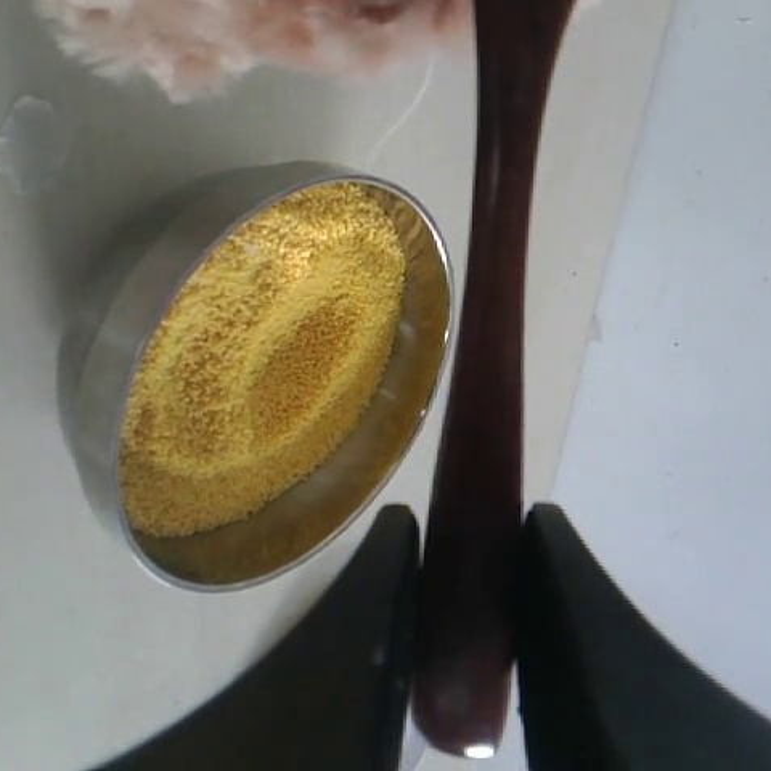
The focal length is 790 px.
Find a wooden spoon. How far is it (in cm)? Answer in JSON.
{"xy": [468, 579], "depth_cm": 10.2}
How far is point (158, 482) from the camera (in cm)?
23.8
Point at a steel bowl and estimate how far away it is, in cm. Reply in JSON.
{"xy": [153, 256], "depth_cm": 20.2}
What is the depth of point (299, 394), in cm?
27.7
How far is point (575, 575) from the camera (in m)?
0.093
